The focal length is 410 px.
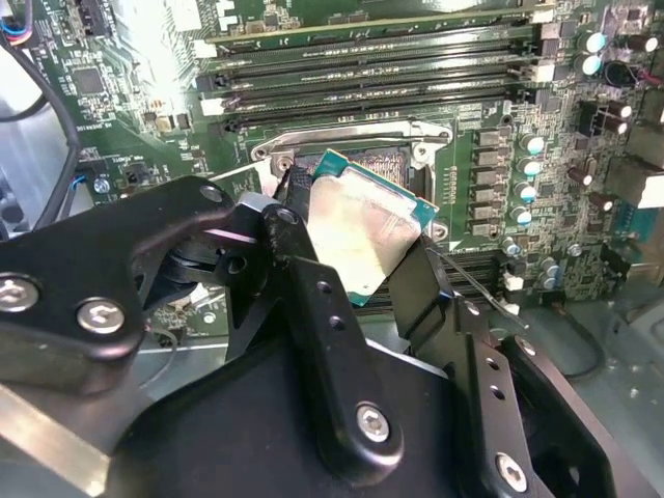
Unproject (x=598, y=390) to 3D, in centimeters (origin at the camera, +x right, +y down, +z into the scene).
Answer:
(13.9, 7.5, 21.2)

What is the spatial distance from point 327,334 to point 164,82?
6.74 inches

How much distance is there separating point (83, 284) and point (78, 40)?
6.86 inches

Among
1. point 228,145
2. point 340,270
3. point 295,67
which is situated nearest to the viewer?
point 340,270

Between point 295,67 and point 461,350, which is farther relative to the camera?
point 295,67

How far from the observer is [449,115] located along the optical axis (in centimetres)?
20.4

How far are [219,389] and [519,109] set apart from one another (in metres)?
0.201

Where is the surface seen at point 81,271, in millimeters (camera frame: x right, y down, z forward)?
(-40, 4, 65)

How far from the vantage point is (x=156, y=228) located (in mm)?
83

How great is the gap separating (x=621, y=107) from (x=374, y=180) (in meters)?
0.143

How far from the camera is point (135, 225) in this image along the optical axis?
81 millimetres

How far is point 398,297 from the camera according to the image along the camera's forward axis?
14.3 cm

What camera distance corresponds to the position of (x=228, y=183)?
220 mm

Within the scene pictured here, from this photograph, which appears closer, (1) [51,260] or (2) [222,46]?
(1) [51,260]

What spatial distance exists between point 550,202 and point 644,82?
7.0 cm

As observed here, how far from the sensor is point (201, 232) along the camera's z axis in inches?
3.83

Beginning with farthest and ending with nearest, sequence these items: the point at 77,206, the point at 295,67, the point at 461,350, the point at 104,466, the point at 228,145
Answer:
the point at 77,206 > the point at 228,145 > the point at 295,67 > the point at 461,350 > the point at 104,466

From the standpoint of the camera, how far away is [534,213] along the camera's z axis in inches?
9.17

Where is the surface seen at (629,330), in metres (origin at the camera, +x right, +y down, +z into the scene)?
(0.158, 0.044, 0.215)

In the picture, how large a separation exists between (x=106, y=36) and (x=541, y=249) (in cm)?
25.4

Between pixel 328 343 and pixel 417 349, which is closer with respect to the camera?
pixel 328 343

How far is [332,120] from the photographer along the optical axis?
0.204 meters

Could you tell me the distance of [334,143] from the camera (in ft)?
0.685
